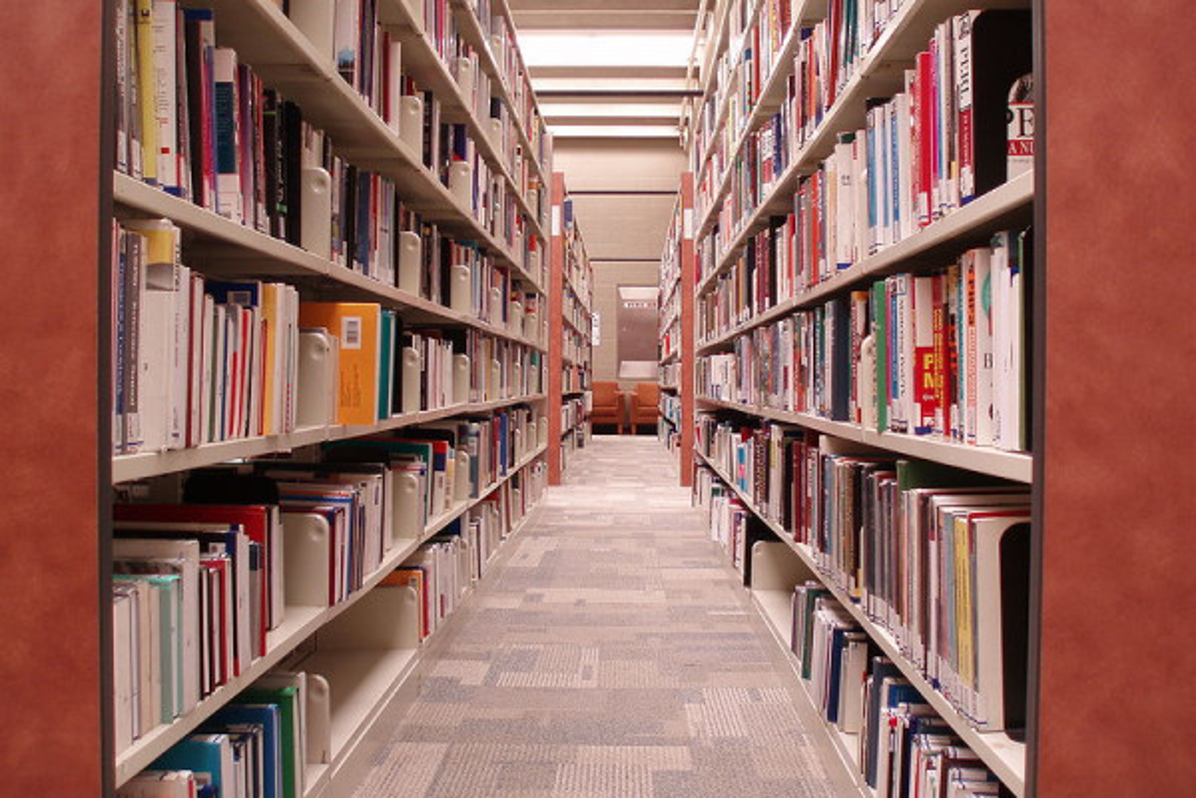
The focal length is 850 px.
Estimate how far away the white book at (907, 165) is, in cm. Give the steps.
Edge pixels: (905, 91), (908, 236)
Real size ≈ 24.9 cm
Apparent size = √((908 − 905)² + (236 − 91)²) = 145 px
Depth = focal length × real size ÷ apparent size = 850 × 24.9 ÷ 145 = 146.0 cm
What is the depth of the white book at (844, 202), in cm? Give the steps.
Edge pixels: (843, 135), (843, 269)
Real size ≈ 29.3 cm
Apparent size = 269 − 135 = 134 px
Depth = focal length × real size ÷ apparent size = 850 × 29.3 ÷ 134 = 185.9 cm
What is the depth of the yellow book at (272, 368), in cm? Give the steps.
Edge pixels: (271, 284), (272, 434)
Real size ≈ 25.0 cm
Apparent size = √((272 − 271)² + (434 − 284)²) = 150 px
Depth = focal length × real size ÷ apparent size = 850 × 25.0 ÷ 150 = 141.7 cm
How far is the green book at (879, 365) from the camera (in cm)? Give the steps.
Edge pixels: (879, 281), (879, 430)
Real size ≈ 27.1 cm
Apparent size = 430 − 281 = 149 px
Depth = focal length × real size ÷ apparent size = 850 × 27.1 ÷ 149 = 154.6 cm
